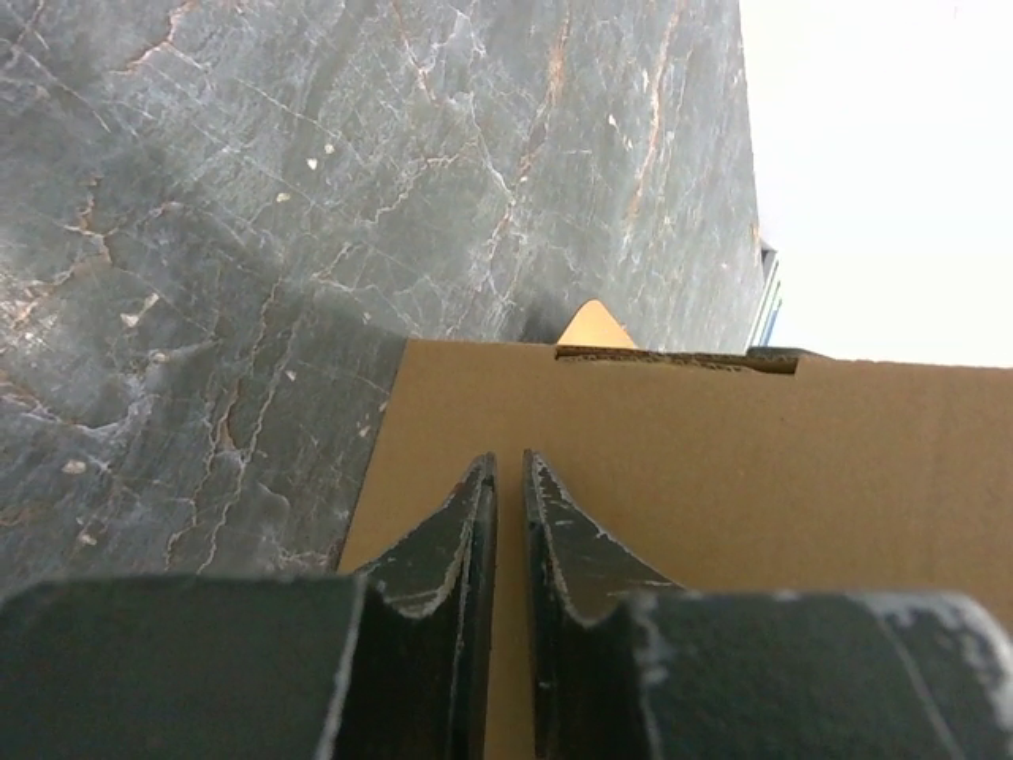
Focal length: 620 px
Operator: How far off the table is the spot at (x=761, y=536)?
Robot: approximately 11.6 centimeters
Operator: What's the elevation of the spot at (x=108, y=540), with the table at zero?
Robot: approximately 0.0 centimeters
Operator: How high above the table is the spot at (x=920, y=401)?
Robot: approximately 14.0 centimeters
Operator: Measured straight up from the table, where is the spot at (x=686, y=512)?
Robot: approximately 9.9 centimeters
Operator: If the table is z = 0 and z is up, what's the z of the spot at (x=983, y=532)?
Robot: approximately 15.2 centimeters
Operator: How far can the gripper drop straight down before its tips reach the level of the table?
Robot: approximately 5.9 centimeters
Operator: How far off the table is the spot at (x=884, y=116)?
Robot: approximately 9.4 centimeters
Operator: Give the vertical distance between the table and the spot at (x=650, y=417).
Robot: approximately 8.6 centimeters
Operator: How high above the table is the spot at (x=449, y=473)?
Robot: approximately 2.9 centimeters
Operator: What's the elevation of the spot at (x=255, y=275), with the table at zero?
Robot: approximately 0.0 centimeters
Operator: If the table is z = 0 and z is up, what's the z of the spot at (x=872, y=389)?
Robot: approximately 13.1 centimeters
